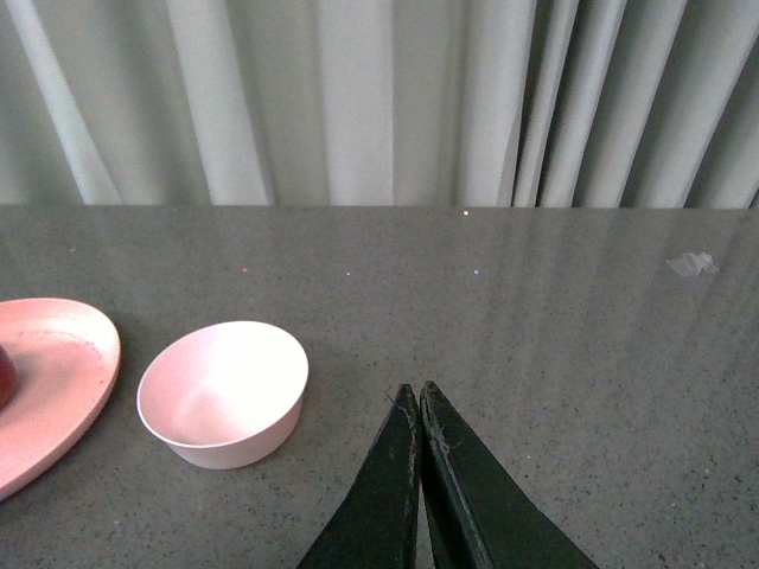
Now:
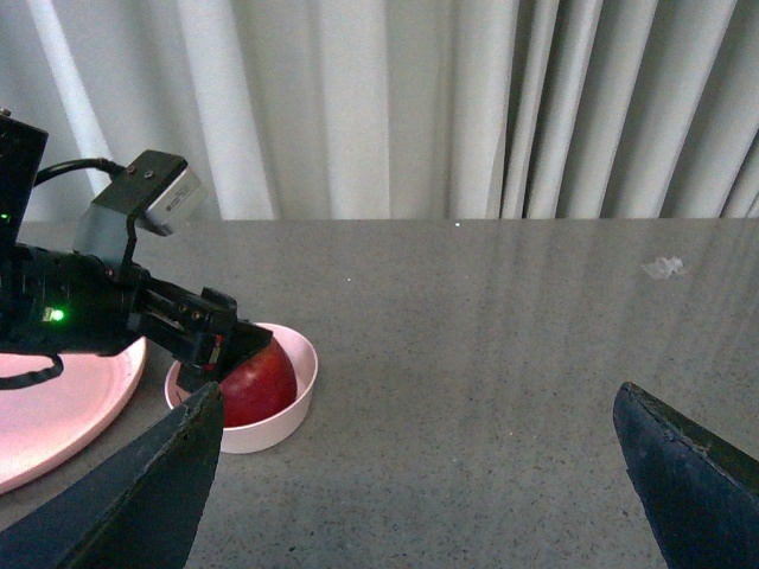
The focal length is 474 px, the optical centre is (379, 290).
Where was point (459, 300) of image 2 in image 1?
[469, 299]
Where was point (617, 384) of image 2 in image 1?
[645, 399]
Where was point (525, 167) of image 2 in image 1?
[542, 152]
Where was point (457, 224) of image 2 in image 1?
[465, 213]
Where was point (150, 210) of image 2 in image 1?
moved
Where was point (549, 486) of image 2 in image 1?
[574, 522]
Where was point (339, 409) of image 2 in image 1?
[336, 426]
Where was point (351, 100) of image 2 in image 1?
[353, 75]
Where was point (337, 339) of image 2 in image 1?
[334, 342]
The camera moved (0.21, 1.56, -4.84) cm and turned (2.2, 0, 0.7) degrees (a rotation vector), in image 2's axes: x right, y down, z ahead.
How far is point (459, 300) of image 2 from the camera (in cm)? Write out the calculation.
Same point in image 1: (469, 299)
Lens distortion: small
With the camera's turn undone = (469, 299) rotated by (-2.2, 0, -0.7) degrees = (469, 316)
Parallax in y = 316 − 300 = 16 px
Pixels from centre = 316 − 290 = 26 px
Depth = (focal length × move down − pixels from centre × move ahead) / parallax = (474 × 1.56 − 26 × (-4.84)) / 16 = (739.44 − (-125.84)) / 16 = 865.28 / 16 = 54.1 cm
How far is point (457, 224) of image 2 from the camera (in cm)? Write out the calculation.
Same point in image 1: (465, 213)
Lens distortion: small
With the camera's turn undone = (465, 213) rotated by (-2.2, 0, -0.7) degrees = (464, 231)
Parallax in x = 464 − 457 = 7 px, too small to triangulate
Depth by eye ≈ 72.0 cm
